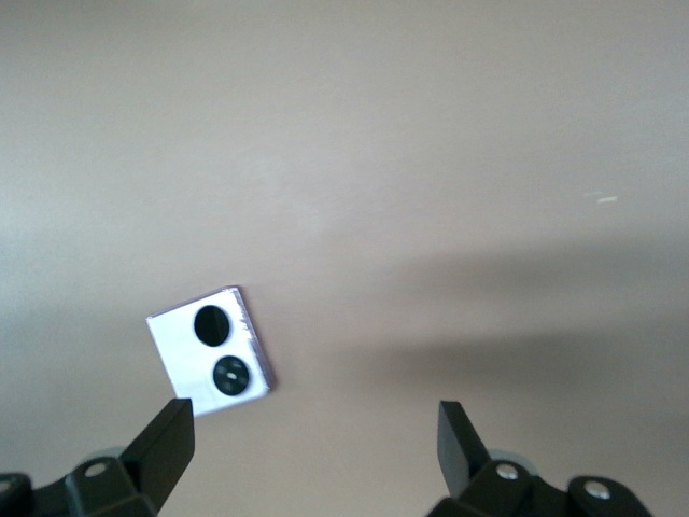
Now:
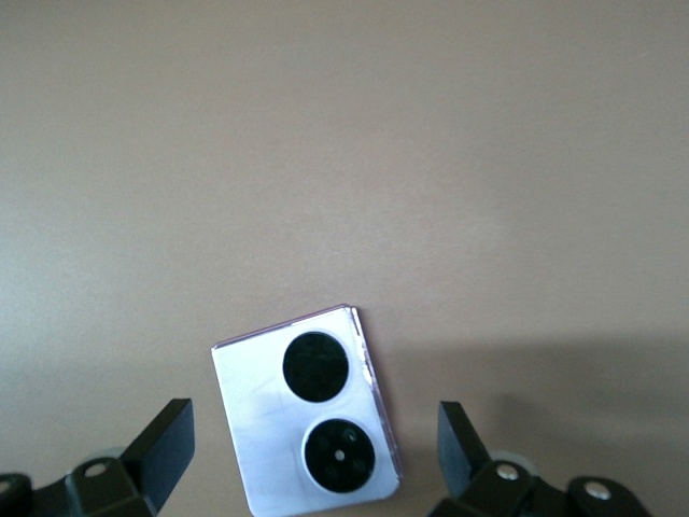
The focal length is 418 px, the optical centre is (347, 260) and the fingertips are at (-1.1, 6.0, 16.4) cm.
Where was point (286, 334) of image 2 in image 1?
[193, 307]
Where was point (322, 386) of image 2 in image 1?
[217, 336]
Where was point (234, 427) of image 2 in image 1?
[167, 363]
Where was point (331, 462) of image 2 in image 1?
[227, 380]
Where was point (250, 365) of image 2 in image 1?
[172, 327]
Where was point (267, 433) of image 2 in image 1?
[188, 366]
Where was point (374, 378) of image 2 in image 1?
[251, 329]
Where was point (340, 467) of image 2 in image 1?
[232, 382]
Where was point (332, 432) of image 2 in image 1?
[225, 363]
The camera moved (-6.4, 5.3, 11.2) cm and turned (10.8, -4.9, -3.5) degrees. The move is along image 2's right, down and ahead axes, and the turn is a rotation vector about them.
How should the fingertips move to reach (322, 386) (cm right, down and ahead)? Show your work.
Match in image 1: (217, 336)
Lens distortion: small
Corrected for the turn = (217, 336) rotated by (-10.8, 4.9, 3.5) degrees = (243, 411)
Disparity in x = 243 − 322 = -79 px
Pixels from centre = 243 − 347 = -104 px
Depth = (focal length × move right − pixels from centre × move ahead) ÷ disparity = (418 × (-6.4) − (-104) × 11.2) ÷ (-79) = (-2675.2 − (-1164.8)) ÷ (-79) = -1510.4 ÷ (-79) = 19.1 cm
Right of the camera = (x − centre x) × depth ÷ focal length = (322 − 347) × 19.1 ÷ 418 = -1.1 cm
Down from the camera = (y − centre y) × depth ÷ focal length = (386 − 260) × 19.1 ÷ 418 = 5.8 cm
From the fingertips = (right, down, depth) − fingertips = (-1.1, 5.8, 19.1) − (-1.1, 6.0, 16.4) = (0.0, -0.2, 2.7) cm
Between the fingers? no
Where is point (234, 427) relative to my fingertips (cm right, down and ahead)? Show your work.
Match in image 1: (167, 363)
Lens distortion: small
Corrected for the turn = (167, 363) rotated by (-10.8, 4.9, 3.5) degrees = (190, 436)
Disparity in x = 190 − 234 = -44 px
Pixels from centre = 190 − 347 = -157 px
Depth = (focal length × move right − pixels from centre × move ahead) ÷ disparity = (418 × (-6.4) − (-157) × 11.2) ÷ (-44) = (-2675.2 − (-1758.4)) ÷ (-44) = -916.8 ÷ (-44) = 20.8 cm
Right of the camera = (x − centre x) × depth ÷ focal length = (234 − 347) × 20.8 ÷ 418 = -5.6 cm
Down from the camera = (y − centre y) × depth ÷ focal length = (427 − 260) × 20.8 ÷ 418 = 8.3 cm
From the fingertips = (right, down, depth) − fingertips = (-5.6, 8.3, 20.8) − (-1.1, 6.0, 16.4) = (-4.5, 2.3, 4.4) cm
Between the fingers? no
